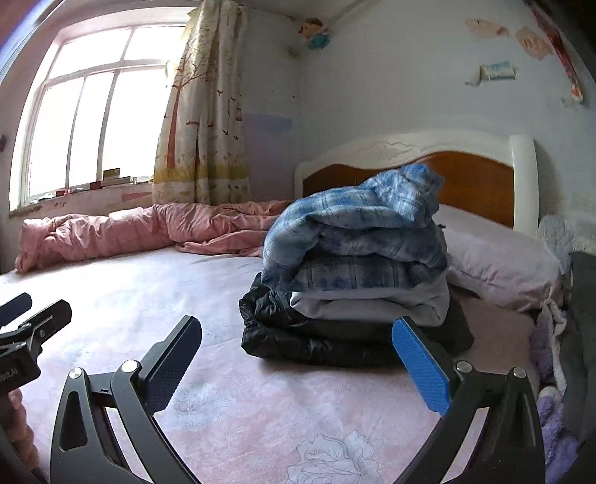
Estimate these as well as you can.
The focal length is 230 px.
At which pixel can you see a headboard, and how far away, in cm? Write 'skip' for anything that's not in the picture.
[466, 175], 68.5 centimetres
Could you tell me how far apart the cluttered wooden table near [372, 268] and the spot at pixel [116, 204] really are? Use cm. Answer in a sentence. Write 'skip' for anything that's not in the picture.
skip
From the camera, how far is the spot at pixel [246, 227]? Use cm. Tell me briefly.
Looks like 85.3 centimetres.
